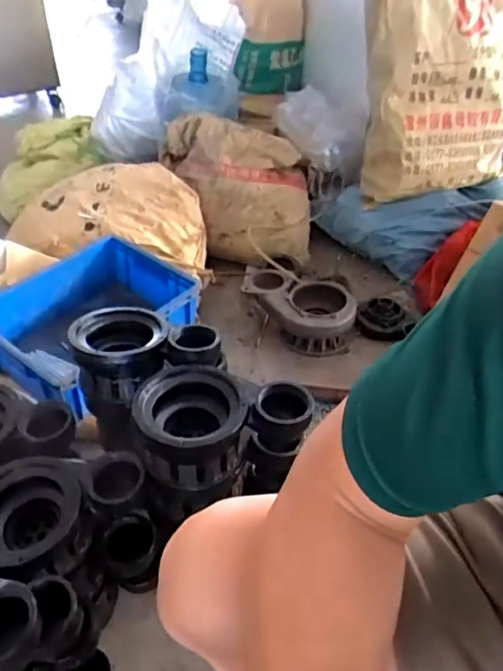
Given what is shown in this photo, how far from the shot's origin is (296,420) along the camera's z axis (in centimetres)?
63.8

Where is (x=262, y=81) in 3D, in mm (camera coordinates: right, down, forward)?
(37, -861, 1763)

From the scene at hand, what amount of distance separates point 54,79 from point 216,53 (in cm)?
127.1

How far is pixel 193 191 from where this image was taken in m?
1.416

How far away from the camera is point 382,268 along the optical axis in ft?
4.983

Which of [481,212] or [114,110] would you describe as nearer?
[481,212]

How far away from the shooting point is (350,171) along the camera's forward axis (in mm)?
1550

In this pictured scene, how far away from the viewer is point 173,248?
52.91 inches

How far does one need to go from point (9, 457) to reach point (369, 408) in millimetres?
623

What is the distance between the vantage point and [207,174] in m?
1.448

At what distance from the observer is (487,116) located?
1327 millimetres

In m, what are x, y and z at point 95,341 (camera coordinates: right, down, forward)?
(-0.242, 0.009, 0.811)

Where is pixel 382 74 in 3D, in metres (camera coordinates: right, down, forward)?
(0.346, -0.693, 1.381)

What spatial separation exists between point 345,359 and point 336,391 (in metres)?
0.200

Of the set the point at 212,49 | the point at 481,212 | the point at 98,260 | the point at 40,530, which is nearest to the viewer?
the point at 40,530

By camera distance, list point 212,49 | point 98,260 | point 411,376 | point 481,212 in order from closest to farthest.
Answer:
1. point 411,376
2. point 98,260
3. point 481,212
4. point 212,49

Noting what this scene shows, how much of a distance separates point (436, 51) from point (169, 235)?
0.757m

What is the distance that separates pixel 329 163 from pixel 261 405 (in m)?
1.068

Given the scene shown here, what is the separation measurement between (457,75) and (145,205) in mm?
836

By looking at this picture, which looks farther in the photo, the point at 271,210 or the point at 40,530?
the point at 271,210

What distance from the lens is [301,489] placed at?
1.167ft

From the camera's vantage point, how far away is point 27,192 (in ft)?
5.354
